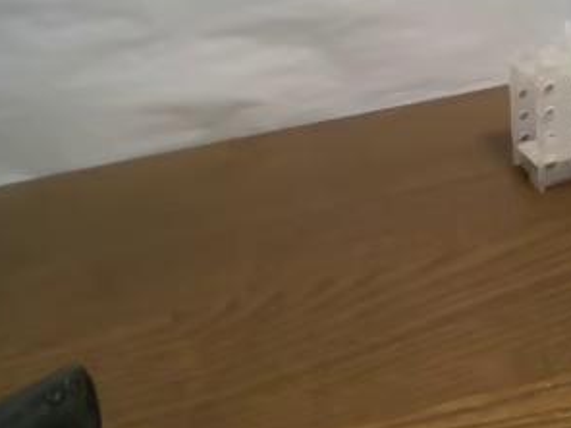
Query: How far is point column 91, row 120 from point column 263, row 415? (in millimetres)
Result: 401 mm
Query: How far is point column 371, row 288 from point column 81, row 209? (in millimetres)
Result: 301 mm
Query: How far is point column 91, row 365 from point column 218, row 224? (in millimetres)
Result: 150 mm
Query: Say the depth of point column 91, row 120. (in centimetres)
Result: 64.1 cm
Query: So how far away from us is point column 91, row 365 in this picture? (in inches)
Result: 16.0 in
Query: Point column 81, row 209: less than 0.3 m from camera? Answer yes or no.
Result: no
